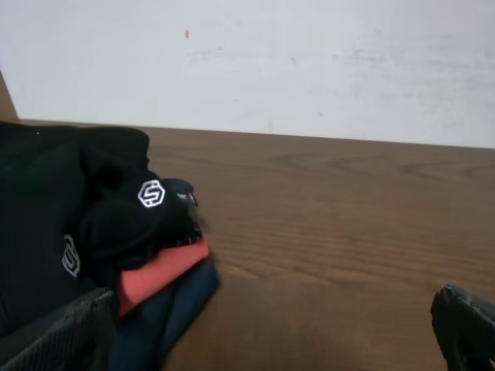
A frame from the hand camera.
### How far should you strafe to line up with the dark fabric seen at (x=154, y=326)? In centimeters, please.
That's 8.2 cm to the left.

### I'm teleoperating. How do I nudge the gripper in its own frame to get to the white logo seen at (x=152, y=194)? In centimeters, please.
Go 8.6 cm to the left, 3.5 cm down and 13.4 cm forward.

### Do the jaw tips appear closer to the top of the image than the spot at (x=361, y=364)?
Yes.

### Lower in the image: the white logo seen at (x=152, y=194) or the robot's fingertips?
The robot's fingertips are lower in the image.

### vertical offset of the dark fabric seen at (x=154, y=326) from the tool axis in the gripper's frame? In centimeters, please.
Move the gripper 11.1 cm down.

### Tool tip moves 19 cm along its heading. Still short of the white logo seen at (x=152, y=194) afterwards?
No.

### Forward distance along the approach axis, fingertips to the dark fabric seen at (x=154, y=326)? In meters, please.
0.089 m ahead.

